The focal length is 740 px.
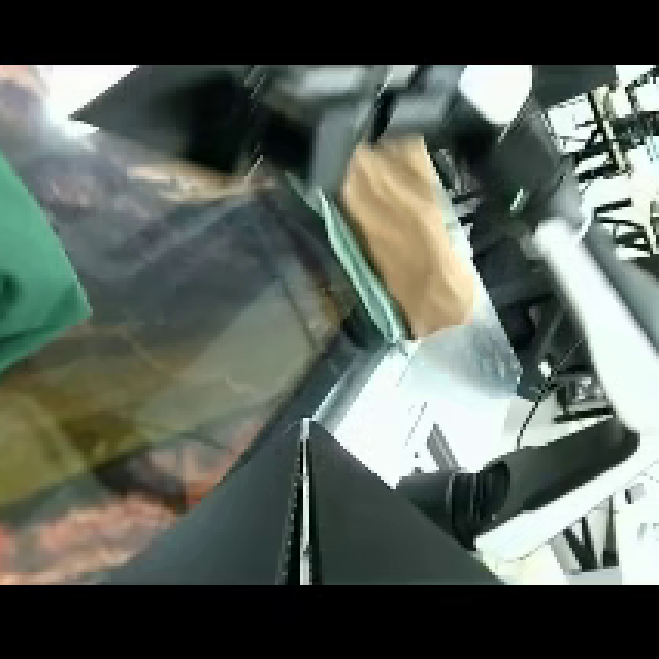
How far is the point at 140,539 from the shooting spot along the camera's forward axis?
1.826 feet

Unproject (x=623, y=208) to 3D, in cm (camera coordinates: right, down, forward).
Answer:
(113.4, -46.6, 291.8)

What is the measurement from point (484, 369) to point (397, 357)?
0.28m

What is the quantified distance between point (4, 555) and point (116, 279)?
228mm

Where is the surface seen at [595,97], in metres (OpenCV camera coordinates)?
(0.847, -0.740, 2.408)

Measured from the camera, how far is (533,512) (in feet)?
2.33

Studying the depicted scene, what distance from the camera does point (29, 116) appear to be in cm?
57.3

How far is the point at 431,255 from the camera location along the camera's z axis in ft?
2.94

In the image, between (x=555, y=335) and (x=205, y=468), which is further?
(x=555, y=335)

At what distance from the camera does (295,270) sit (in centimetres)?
80.6

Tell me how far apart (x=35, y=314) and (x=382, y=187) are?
0.46 meters

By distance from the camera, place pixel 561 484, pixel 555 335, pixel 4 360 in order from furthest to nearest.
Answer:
1. pixel 555 335
2. pixel 561 484
3. pixel 4 360

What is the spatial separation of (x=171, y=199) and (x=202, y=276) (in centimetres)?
7.5

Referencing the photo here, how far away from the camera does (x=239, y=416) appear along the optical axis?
2.220ft

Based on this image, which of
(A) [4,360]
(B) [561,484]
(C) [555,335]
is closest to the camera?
(A) [4,360]

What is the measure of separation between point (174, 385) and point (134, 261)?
10.9cm

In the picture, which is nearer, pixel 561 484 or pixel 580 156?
pixel 561 484

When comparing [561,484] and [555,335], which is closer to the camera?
[561,484]

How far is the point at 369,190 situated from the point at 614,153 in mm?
1843

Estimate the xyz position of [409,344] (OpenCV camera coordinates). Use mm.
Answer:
(103, 20, 964)

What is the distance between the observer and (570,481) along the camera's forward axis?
0.68 metres

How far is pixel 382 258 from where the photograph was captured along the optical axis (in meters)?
0.88

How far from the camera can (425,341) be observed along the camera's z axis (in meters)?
1.03
